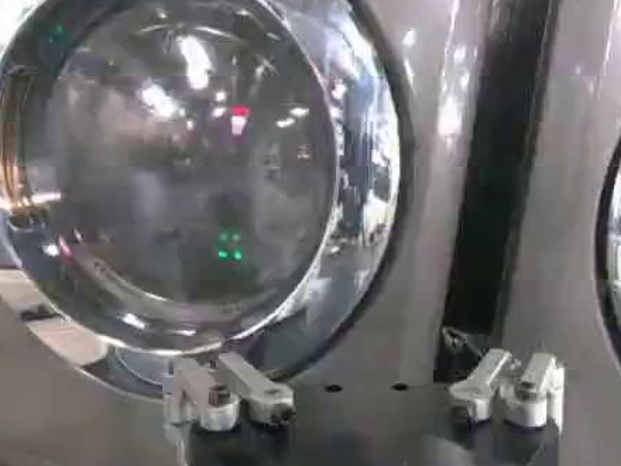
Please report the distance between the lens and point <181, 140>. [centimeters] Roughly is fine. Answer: 56 cm
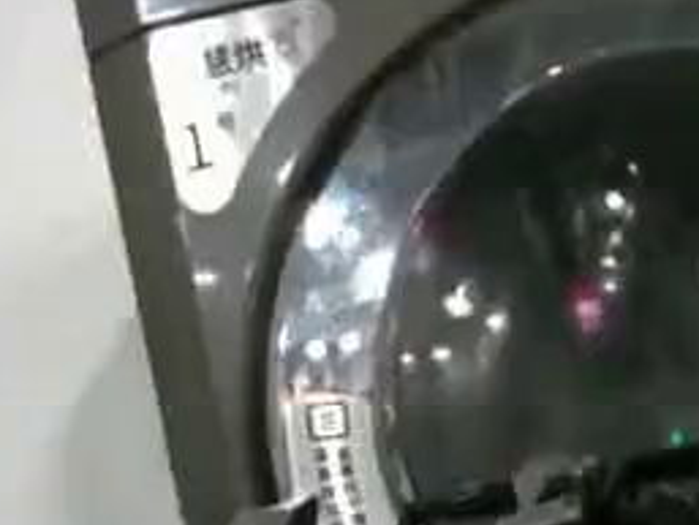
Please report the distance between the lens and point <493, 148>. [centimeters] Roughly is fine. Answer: 56 cm
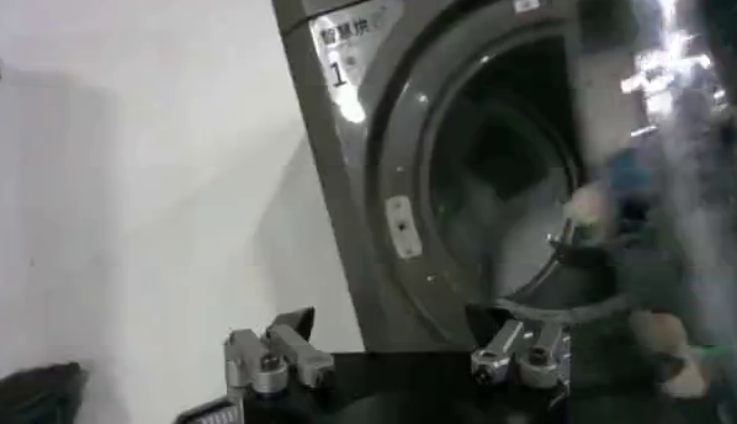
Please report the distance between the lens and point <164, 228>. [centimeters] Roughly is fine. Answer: 116 cm
